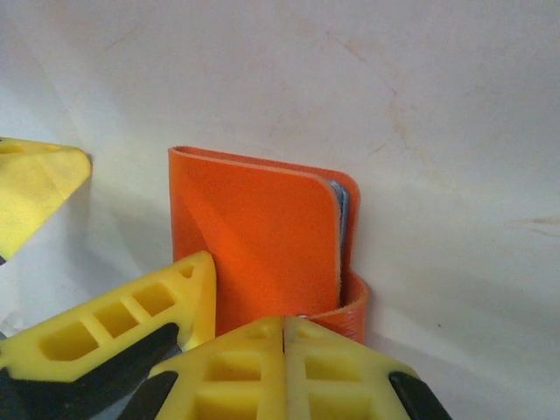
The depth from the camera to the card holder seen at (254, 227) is 10.4 cm.
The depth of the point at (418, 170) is 9.0 cm.
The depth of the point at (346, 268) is 10.6 cm.
